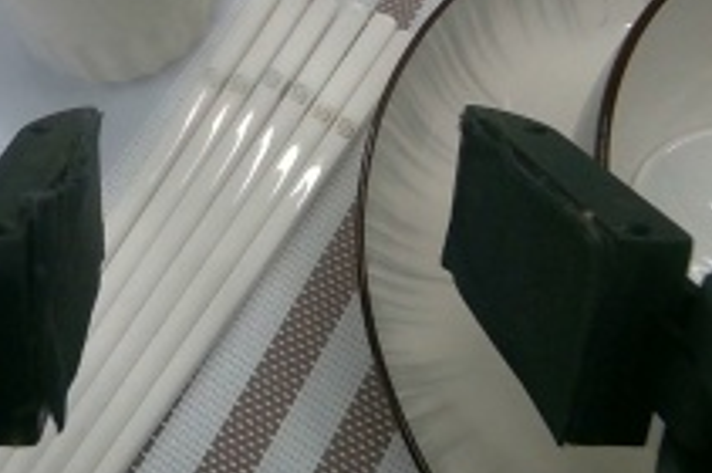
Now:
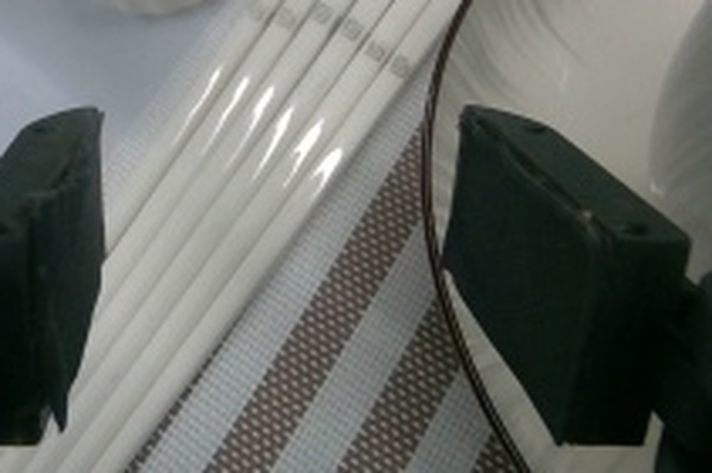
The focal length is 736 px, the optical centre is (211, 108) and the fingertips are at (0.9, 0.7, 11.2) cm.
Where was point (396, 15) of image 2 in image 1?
[341, 78]
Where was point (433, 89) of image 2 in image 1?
[368, 152]
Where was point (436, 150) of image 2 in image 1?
[371, 213]
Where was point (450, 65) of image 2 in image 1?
[383, 129]
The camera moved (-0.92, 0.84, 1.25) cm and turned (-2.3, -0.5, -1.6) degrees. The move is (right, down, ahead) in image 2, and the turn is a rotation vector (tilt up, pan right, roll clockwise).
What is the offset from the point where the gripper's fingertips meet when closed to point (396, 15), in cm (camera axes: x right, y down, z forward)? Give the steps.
Match in image 1: (341, 78)
Lens distortion: small
Corrected for the turn = (341, 78) rotated by (2.3, 0.5, 1.6) degrees = (349, 52)
Disparity in x = 349 - 396 = -47 px
Pixels from centre = 349 - 211 = 138 px
Depth = (focal length × move right - pixels from centre × move ahead) / disparity = (736 × (-0.92) - 138 × 1.25) / (-47) = (-677.12 - 172.5) / (-47) = -849.62 / (-47) = 18.1 cm
Right of the camera = (x - centre x) × depth / focal length = (396 - 211) × 18.1 / 736 = 4.5 cm
Down from the camera = (y - centre y) × depth / focal length = (15 - 108) × 18.1 / 736 = -2.3 cm
From the fingertips = (right, down, depth) - fingertips = (4.5, -2.3, 18.1) - (0.9, 0.7, 11.2) = (3.6, -3.0, 6.9) cm
Between the fingers? no
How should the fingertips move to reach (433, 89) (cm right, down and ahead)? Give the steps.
Match in image 1: (368, 152)
Lens distortion: small
Corrected for the turn = (368, 152) rotated by (2.3, 0.5, 1.6) degrees = (374, 127)
Disparity in x = 374 - 433 = -59 px
Pixels from centre = 374 - 211 = 163 px
Depth = (focal length × move right - pixels from centre × move ahead) / disparity = (736 × (-0.92) - 163 × 1.25) / (-59) = (-677.12 - 203.75) / (-59) = -880.87 / (-59) = 14.9 cm
Right of the camera = (x - centre x) × depth / focal length = (433 - 211) × 14.9 / 736 = 4.5 cm
Down from the camera = (y - centre y) × depth / focal length = (89 - 108) × 14.9 / 736 = -0.4 cm
From the fingertips = (right, down, depth) - fingertips = (4.5, -0.4, 14.9) - (0.9, 0.7, 11.2) = (3.6, -1.1, 3.7) cm
Between the fingers? no
